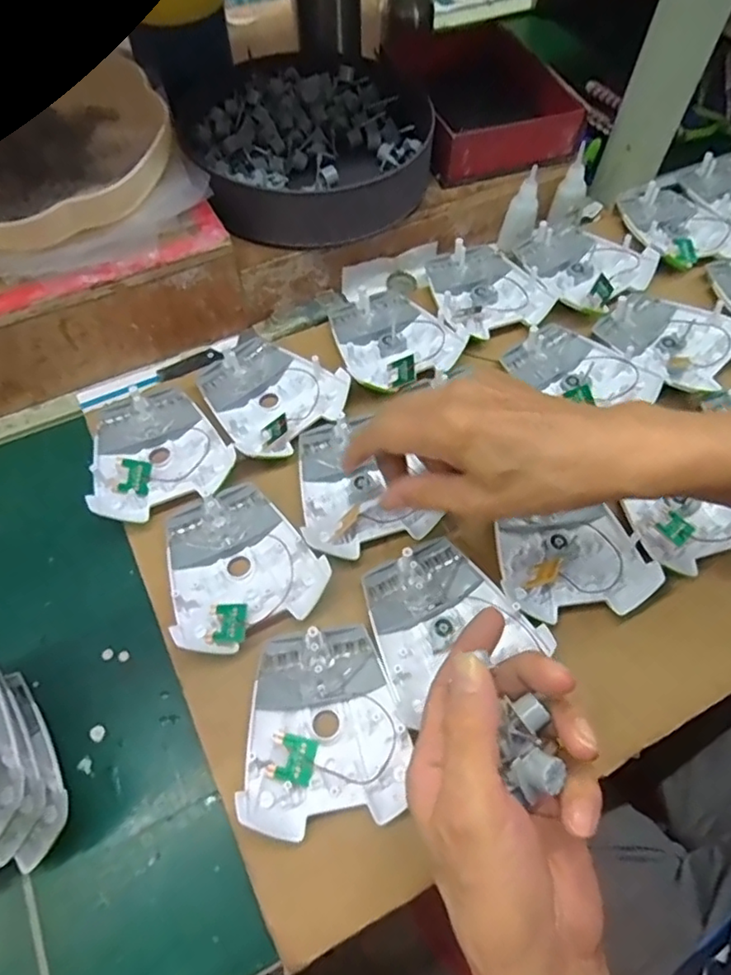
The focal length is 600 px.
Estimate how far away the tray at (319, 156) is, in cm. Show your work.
Edges: (176, 128), (435, 128)
Real size ~ 23.5 cm
Size in pixels = 435 - 176 = 259 px
Distance from the camera = focal length * real size / size in pixels = 600 * 23.5 / 259 = 54.4 cm
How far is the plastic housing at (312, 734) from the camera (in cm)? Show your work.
Edges: (301, 633), (301, 841)
Real size ~ 12.2 cm
Size in pixels = 841 - 633 = 208 px
Distance from the camera = focal length * real size / size in pixels = 600 * 12.2 / 208 = 35.2 cm
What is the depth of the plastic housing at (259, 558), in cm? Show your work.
Edges: (234, 485), (233, 653)
Real size ~ 11.3 cm
Size in pixels = sqrt((234 - 233)**2 + (653 - 485)**2) = 168 px
Distance from the camera = focal length * real size / size in pixels = 600 * 11.3 / 168 = 40.4 cm
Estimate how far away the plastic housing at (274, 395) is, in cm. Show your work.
Edges: (237, 450), (344, 370)
Real size ~ 10.5 cm
Size in pixels = sqrt((344 - 237)**2 + (450 - 370)**2) = 134 px
Distance from the camera = focal length * real size / size in pixels = 600 * 10.5 / 134 = 47.0 cm
